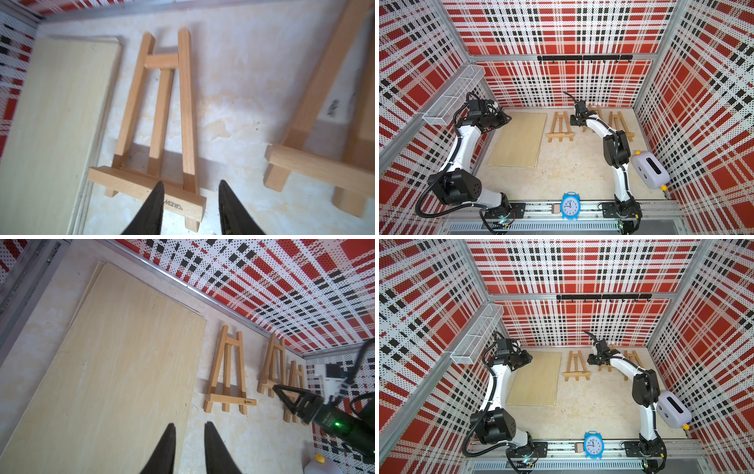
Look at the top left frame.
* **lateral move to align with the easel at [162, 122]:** Left 4.6 cm
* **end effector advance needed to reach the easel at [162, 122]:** 13.1 cm
